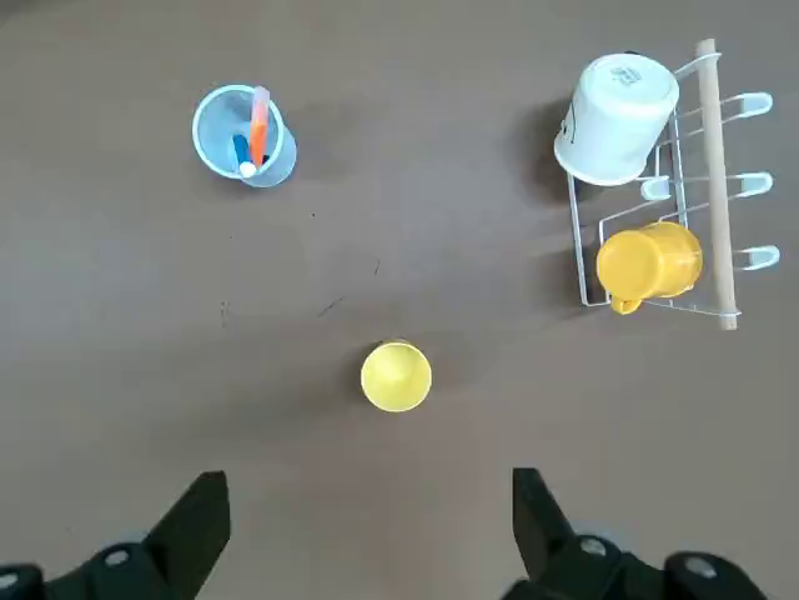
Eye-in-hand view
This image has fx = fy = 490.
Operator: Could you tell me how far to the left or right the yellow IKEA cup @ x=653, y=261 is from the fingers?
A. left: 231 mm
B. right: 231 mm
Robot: B.
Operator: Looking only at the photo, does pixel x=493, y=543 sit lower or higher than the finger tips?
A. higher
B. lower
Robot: B.
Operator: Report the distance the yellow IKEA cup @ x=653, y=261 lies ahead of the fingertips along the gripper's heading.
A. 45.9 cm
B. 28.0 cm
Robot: B.
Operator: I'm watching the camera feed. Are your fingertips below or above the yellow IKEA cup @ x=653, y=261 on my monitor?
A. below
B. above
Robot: A.
